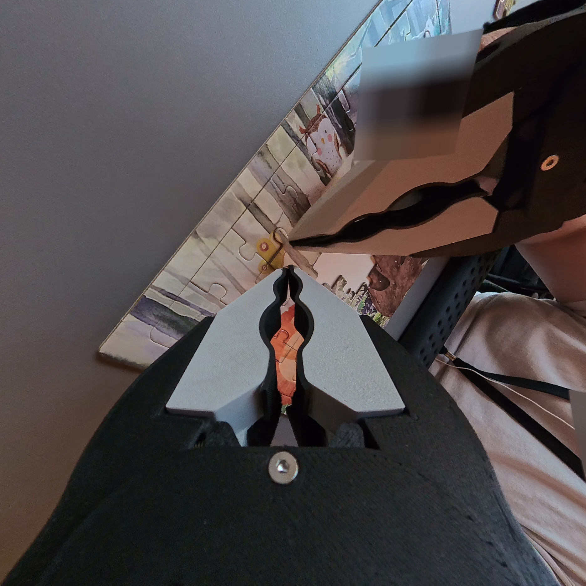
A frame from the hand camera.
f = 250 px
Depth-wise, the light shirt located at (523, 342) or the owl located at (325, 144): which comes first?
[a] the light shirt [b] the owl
[b]
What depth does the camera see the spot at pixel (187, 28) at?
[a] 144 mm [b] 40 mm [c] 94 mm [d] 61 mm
[c]
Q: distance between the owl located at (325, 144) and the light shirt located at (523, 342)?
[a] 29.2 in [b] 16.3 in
[b]
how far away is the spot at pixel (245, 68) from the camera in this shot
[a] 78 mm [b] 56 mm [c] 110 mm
[c]
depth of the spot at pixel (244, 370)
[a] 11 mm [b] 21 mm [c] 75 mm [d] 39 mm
[c]
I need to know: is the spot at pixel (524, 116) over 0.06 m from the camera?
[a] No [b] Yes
[b]
